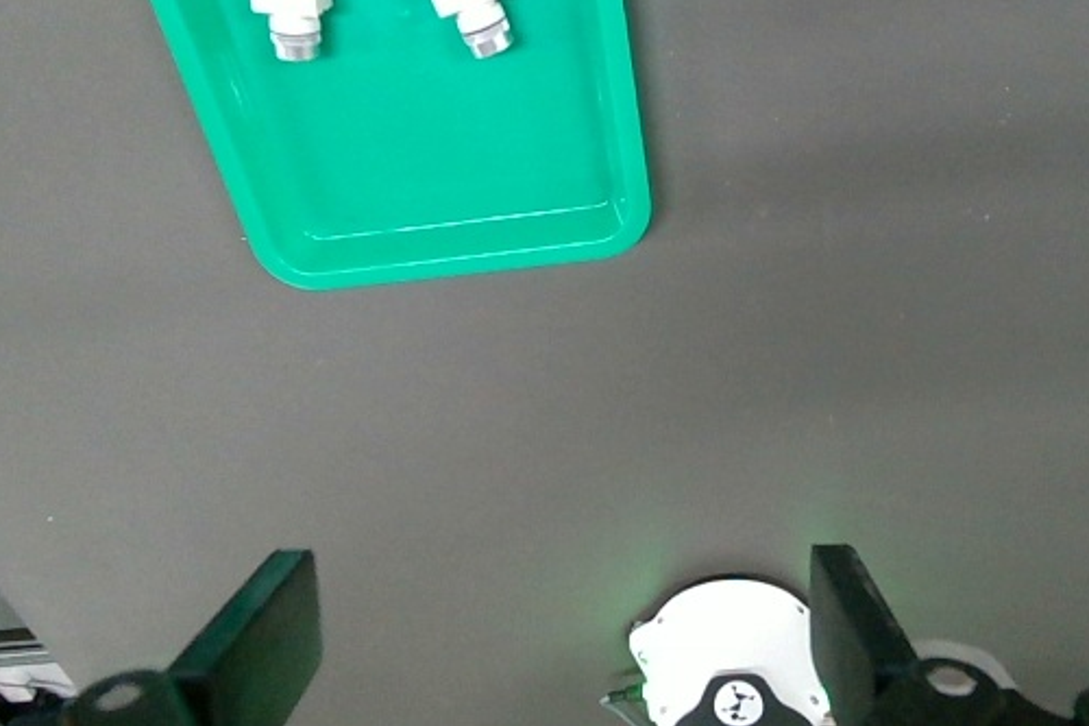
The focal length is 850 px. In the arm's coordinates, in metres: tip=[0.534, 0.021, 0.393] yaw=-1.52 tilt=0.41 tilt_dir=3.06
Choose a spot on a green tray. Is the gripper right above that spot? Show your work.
Green tray: pixel (388, 160)
Going straight down, the gripper lands at: (634, 88)
Offset right in the picture: about -0.162 m
Offset up in the picture: about -0.053 m
Picture right, in the arm's axes = (cos(yaw), sin(yaw)) = (cos(-1.52), sin(-1.52)) = (0.051, -0.999)
Picture up, in the arm's axes = (-sin(yaw), cos(yaw)) = (0.999, 0.051)
Move = offset right * picture right + offset up * picture up = -0.162 * (0.051, -0.999) + (-0.053) * (0.999, 0.051) = (-0.061, 0.159) m
New position = tip + move = (0.534, 0.021) + (-0.061, 0.159) = (0.473, 0.180) m
Distance to move = sqrt((-0.061)^2 + 0.159^2) = 0.170 m
Lined up (within 0.02 m)? 0.170 >= 0.02, so no
